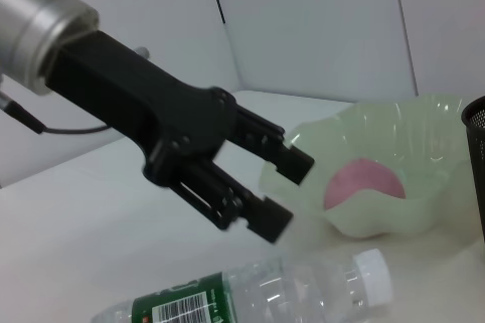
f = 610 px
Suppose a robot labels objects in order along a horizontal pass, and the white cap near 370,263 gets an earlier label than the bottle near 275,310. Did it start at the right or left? right
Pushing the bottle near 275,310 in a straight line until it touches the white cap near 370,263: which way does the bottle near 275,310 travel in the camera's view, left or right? right
